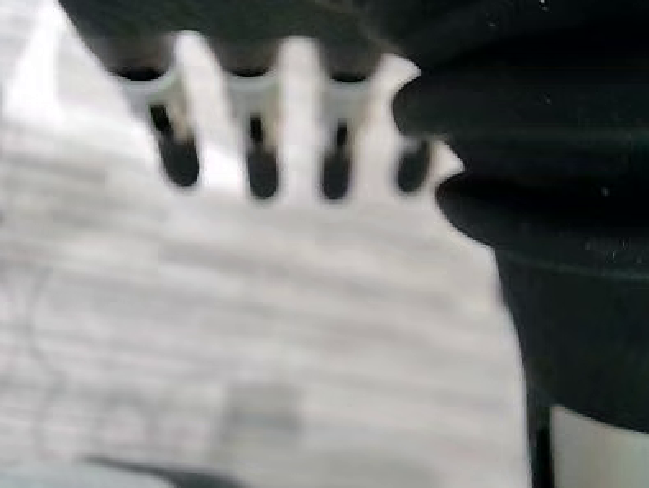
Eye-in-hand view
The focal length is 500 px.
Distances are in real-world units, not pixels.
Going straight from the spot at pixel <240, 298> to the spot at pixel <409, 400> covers 8.9 inches.
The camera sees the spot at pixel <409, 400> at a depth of 22.3 inches.
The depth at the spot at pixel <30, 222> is 20.8 inches.
